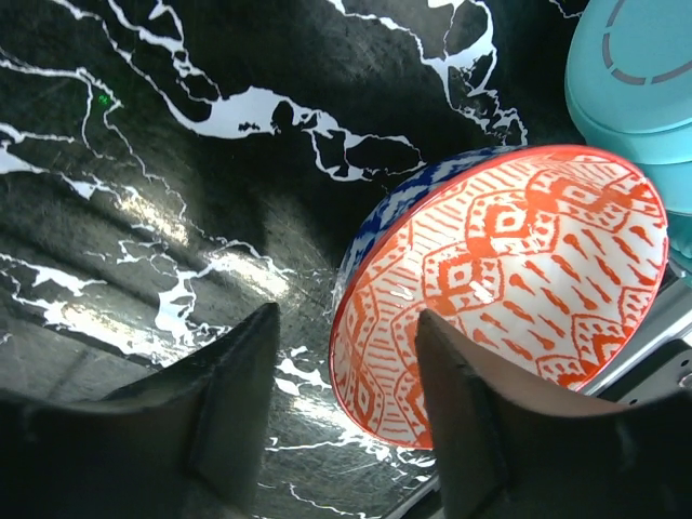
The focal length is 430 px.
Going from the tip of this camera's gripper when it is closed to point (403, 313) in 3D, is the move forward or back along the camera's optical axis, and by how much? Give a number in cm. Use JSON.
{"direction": "forward", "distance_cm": 2.9}

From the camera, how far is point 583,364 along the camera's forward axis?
16.5 centimetres

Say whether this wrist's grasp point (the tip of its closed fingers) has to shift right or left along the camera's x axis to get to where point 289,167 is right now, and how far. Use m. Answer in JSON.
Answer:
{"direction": "left", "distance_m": 0.019}

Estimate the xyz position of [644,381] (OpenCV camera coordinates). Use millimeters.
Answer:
(190, 75, 269)

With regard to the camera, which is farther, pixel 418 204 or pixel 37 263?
pixel 37 263

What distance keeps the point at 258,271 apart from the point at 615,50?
13.7cm

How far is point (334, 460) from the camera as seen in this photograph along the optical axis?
245mm

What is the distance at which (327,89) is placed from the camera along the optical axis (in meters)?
0.137

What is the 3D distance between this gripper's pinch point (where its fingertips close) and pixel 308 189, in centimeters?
4.8

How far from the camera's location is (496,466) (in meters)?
0.066

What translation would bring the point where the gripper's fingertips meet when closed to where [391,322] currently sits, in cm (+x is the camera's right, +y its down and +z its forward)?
(1.9, 0.5, 2.6)

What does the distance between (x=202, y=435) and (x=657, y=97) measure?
13.4 centimetres

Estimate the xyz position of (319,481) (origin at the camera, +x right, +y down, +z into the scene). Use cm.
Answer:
(-1.8, 13.1, 25.3)

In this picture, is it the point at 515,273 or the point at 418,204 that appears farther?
the point at 515,273

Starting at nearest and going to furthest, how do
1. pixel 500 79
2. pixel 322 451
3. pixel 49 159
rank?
1. pixel 49 159
2. pixel 500 79
3. pixel 322 451

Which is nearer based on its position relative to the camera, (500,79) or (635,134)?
(635,134)

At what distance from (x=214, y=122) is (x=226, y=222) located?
3.5cm

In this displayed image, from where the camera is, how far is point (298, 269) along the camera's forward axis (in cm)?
17.1

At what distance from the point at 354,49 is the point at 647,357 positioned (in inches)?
10.66

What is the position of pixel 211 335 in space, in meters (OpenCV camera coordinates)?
(-0.058, 0.030, 0.176)

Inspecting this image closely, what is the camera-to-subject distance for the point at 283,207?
0.155 m

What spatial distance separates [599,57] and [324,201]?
98 mm

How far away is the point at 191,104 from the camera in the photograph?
129 mm

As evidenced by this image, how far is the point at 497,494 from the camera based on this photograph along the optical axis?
0.068 meters

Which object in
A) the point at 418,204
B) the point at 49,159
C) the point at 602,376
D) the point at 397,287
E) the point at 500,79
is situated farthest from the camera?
the point at 602,376

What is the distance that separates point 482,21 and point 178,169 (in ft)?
0.364

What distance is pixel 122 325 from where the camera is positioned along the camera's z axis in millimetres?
164
